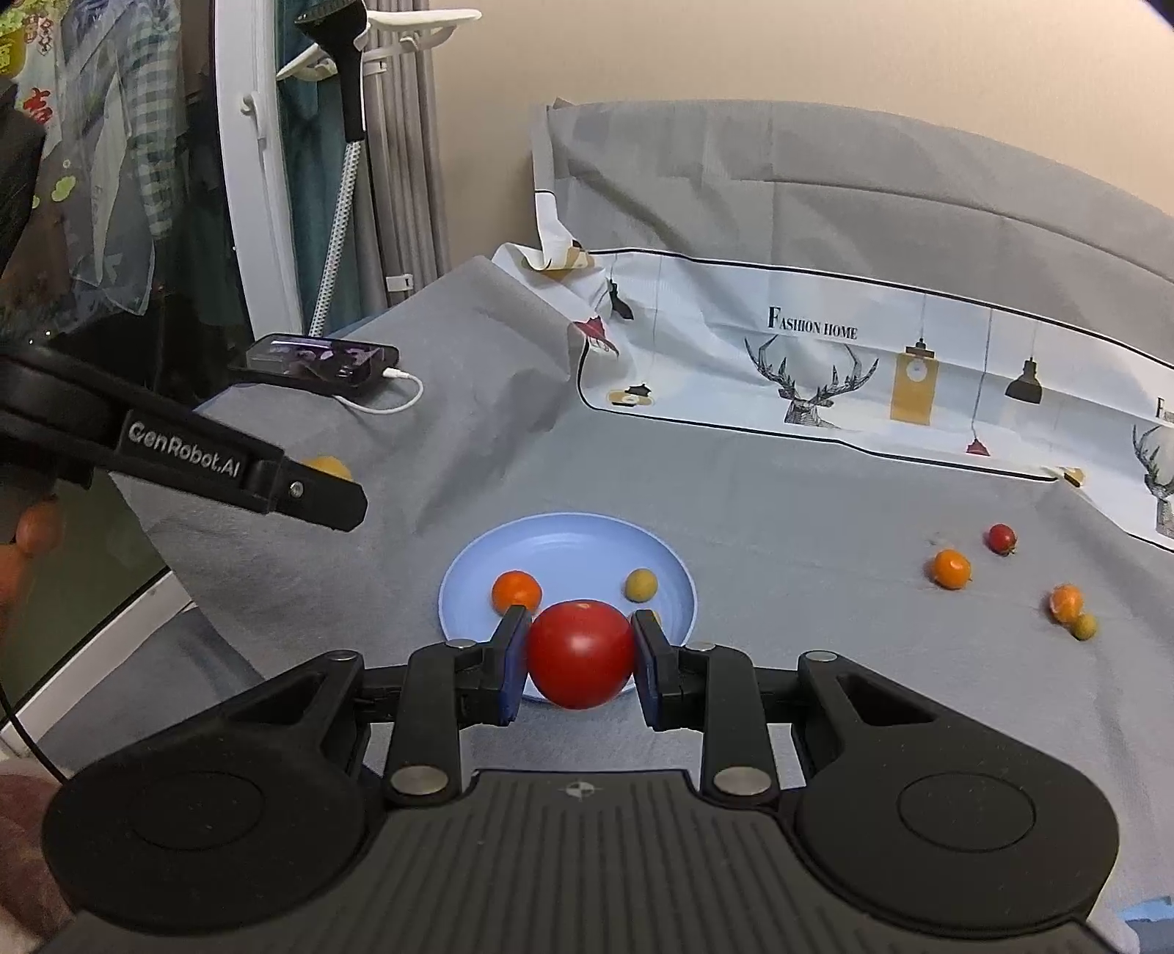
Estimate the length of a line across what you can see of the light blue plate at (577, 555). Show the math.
True span: about 19.8 cm
Edges: (445, 575), (692, 579)
Apparent span = sqrt((692 - 445)^2 + (579 - 575)^2) = 247 px
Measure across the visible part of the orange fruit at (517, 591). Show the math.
True span: about 3.8 cm
Edges: (491, 592), (540, 591)
Apparent span = sqrt((540 - 491)^2 + (592 - 591)^2) = 49 px
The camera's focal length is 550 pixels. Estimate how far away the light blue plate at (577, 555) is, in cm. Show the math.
Depth = focal length * true span / apparent span = 550 * 19.8 / 247 = 44.1 cm
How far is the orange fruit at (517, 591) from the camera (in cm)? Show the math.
Depth = focal length * true span / apparent span = 550 * 3.8 / 49 = 42.7 cm
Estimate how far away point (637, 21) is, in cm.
68.5
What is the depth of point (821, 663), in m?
0.089
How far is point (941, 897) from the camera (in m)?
0.032
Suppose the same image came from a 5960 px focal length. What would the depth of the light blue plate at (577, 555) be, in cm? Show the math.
Depth = focal length * true span / apparent span = 5960 * 19.8 / 247 = 477.8 cm
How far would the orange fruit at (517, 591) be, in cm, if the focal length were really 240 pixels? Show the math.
Depth = focal length * true span / apparent span = 240 * 3.8 / 49 = 18.6 cm
